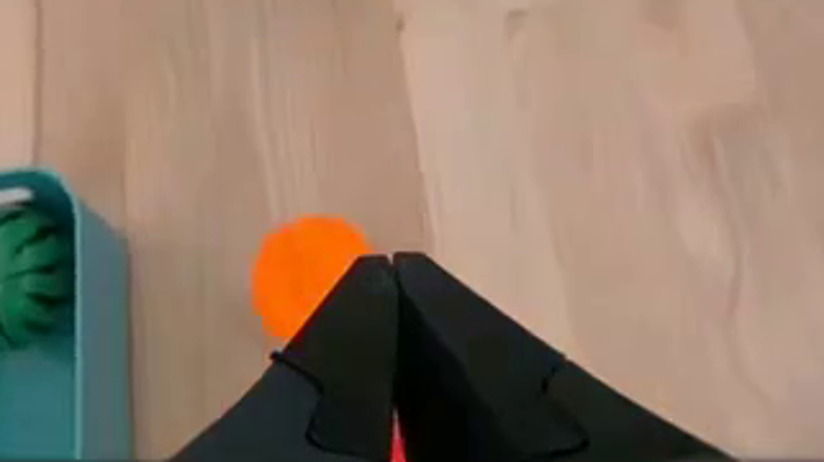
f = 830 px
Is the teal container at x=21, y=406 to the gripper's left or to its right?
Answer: left
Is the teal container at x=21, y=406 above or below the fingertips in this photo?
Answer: below
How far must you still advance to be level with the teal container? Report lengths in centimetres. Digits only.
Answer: 21.0
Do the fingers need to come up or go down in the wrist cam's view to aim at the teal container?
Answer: down
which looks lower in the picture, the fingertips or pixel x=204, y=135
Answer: the fingertips
